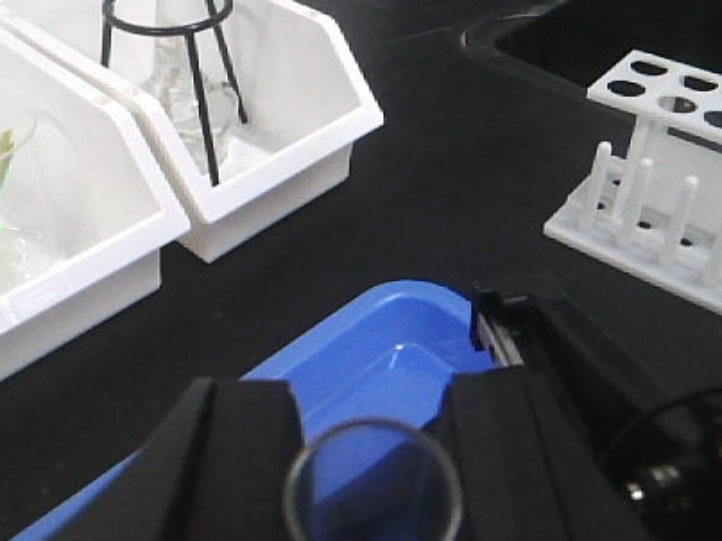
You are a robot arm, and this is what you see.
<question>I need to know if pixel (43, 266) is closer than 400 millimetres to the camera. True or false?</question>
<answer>False</answer>
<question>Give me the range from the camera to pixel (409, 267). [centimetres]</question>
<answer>56.8 centimetres</answer>
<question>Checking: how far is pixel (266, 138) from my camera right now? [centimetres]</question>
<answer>66.9 centimetres</answer>
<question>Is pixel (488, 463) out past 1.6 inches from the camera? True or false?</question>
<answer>True</answer>
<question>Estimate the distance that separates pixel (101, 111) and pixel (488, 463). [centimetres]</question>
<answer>43.7 centimetres</answer>
